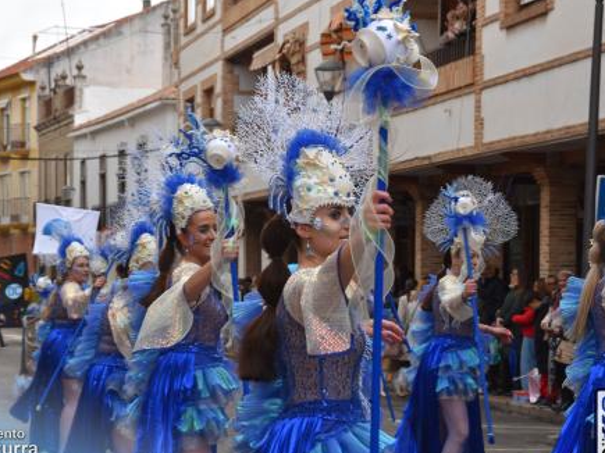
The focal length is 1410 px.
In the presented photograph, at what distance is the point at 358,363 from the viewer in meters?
5.89

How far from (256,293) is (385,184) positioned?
1.48 metres

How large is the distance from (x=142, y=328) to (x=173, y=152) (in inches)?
44.5

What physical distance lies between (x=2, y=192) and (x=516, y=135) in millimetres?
49022

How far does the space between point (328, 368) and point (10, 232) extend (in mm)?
59026

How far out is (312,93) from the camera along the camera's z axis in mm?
6401

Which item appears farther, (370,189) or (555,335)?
(555,335)

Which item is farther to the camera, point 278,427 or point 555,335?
point 555,335

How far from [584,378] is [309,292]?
106 inches

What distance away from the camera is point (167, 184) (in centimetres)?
832

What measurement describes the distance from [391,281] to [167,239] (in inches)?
120

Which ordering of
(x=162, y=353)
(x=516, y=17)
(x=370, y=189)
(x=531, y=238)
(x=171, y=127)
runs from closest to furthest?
(x=370, y=189)
(x=162, y=353)
(x=516, y=17)
(x=531, y=238)
(x=171, y=127)

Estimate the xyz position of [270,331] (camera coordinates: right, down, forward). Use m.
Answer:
(-0.14, 0.45, 5.98)

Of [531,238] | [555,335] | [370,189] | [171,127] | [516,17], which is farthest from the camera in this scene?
[171,127]

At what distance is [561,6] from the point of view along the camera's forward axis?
1777 centimetres

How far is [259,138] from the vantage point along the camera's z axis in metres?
6.53

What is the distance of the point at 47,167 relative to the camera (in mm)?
58424

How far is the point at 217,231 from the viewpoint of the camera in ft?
24.6

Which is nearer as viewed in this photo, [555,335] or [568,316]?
[568,316]

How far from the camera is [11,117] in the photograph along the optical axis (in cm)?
6304

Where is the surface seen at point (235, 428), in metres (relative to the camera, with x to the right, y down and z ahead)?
(-0.30, 0.89, 6.22)

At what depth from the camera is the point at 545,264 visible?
19027mm

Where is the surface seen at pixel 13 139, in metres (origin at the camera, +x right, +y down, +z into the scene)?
(-12.77, -3.84, 61.92)
